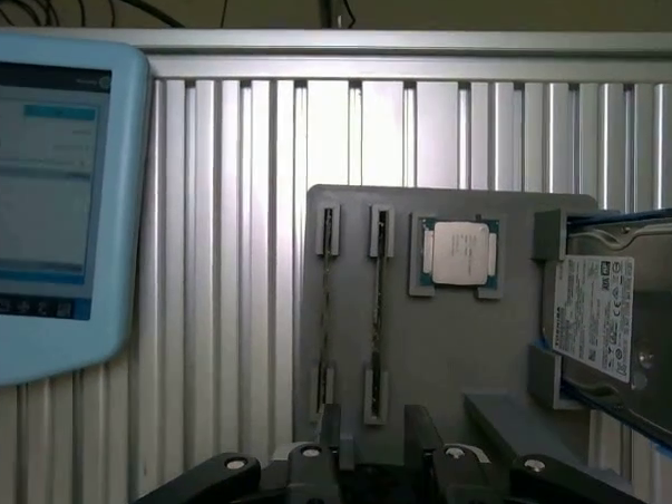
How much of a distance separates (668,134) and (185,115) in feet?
1.171

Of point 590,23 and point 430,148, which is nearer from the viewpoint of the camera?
point 430,148

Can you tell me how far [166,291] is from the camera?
32.0 centimetres

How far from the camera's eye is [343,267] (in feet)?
1.015

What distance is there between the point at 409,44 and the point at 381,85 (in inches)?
1.42

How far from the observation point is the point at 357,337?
30.9 cm

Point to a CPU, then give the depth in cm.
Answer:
(461,253), 29.6 cm

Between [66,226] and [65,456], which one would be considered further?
[65,456]

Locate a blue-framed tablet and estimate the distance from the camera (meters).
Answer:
(39,203), 0.287 meters

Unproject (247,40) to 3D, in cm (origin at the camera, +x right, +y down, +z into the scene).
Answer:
(-6.4, -15.4, 31.8)

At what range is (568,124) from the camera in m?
0.320

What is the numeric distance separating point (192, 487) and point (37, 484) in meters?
0.325

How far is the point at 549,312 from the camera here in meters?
0.291

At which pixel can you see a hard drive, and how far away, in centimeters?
[619,316], 21.9 centimeters

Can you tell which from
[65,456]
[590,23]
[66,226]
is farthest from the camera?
[590,23]

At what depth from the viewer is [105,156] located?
0.937 ft

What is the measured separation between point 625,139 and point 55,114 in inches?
15.83

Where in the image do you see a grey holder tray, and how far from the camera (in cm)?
(451,349), 30.9 cm

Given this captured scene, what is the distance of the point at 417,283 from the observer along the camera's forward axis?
0.301 metres

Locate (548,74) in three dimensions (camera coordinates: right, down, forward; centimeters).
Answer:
(15.6, -13.1, 31.9)

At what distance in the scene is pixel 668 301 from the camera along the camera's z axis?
18.7 centimetres
